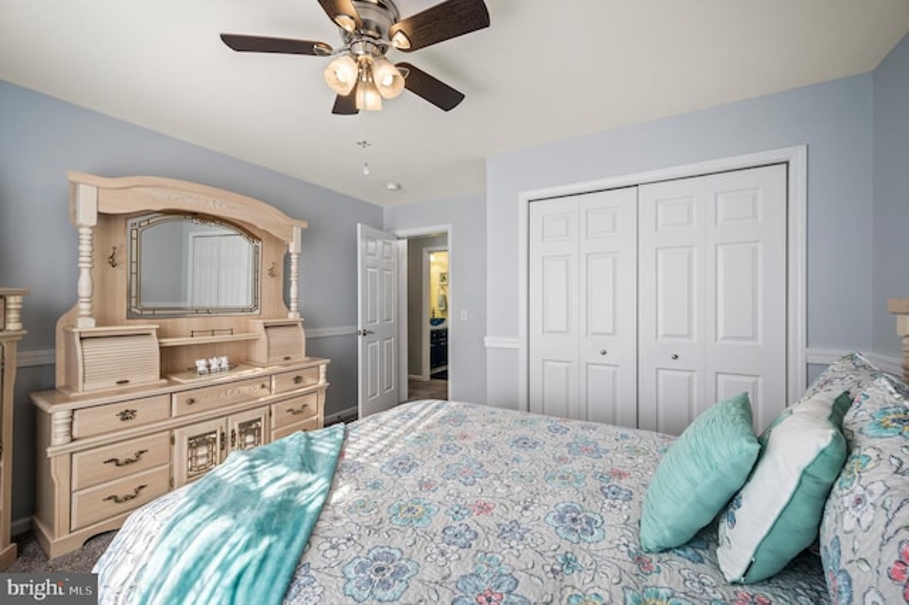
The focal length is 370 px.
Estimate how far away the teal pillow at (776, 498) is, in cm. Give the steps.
Endpoints: (841, 391), (738, 583)
Physical span ≈ 44.1 cm
Span in pixels = √((841 - 738)² + (583 - 391)²) = 218 px
Distance from the camera = focal length × physical span / span in pixels = 370 × 44.1 / 218 = 74.8 cm
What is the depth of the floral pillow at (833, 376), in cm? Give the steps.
Endpoints: (797, 401), (878, 367)
Physical span ≈ 27.1 cm
Span in pixels = √((878 - 797)² + (401 - 367)²) = 88 px
Distance from the camera = focal length × physical span / span in pixels = 370 × 27.1 / 88 = 113.9 cm
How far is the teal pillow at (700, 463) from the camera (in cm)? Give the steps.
Endpoints: (751, 414), (639, 541)
Physical span ≈ 40.3 cm
Span in pixels = √((751 - 639)² + (541 - 414)²) = 169 px
Distance from the camera = focal length × physical span / span in pixels = 370 × 40.3 / 169 = 88.2 cm
